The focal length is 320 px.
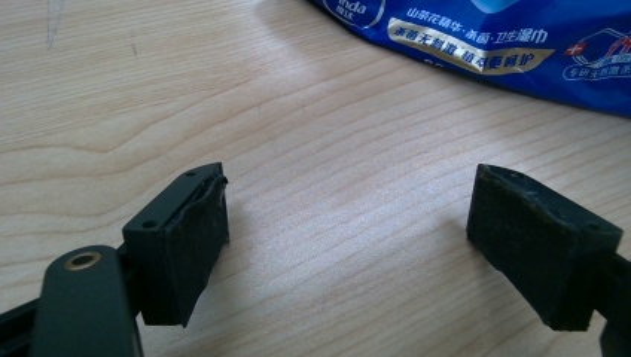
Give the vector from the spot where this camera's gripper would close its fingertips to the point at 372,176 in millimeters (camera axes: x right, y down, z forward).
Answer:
(10, -3, 1)

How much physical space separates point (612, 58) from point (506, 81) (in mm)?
31

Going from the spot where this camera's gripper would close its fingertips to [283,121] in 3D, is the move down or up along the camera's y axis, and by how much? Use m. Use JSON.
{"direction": "up", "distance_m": 0.024}

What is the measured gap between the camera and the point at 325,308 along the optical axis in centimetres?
9.3

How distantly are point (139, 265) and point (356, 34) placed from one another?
4.98 inches

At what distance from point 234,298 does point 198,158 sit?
5.1 cm

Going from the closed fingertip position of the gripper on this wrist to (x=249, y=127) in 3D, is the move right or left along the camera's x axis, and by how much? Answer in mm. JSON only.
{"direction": "left", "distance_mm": 35}

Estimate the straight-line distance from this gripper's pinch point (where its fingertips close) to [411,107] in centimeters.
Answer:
4.3

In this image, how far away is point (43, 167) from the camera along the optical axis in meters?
0.12

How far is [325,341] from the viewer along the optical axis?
0.294 ft

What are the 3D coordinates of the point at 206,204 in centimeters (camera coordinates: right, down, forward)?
(-2.6, 0.6, 7.7)

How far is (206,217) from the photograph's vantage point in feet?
0.25

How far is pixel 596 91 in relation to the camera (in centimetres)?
11.7

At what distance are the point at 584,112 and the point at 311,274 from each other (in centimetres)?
12.1

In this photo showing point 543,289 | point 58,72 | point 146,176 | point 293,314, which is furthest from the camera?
point 58,72

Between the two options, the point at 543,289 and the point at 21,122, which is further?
the point at 21,122

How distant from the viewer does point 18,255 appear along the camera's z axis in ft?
0.33

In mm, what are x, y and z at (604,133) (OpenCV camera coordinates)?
(108, -17, 119)

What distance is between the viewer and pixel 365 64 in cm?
13.6

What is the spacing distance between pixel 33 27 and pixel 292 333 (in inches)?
7.06

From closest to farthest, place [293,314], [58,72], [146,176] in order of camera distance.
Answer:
[293,314]
[146,176]
[58,72]

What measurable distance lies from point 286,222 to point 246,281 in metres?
0.02

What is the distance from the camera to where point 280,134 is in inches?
4.75

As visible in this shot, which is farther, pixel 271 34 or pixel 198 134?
pixel 271 34

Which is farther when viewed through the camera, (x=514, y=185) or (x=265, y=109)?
(x=265, y=109)

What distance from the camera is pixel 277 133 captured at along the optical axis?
0.12 meters

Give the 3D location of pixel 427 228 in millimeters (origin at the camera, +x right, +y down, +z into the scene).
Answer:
(36, 16, 104)
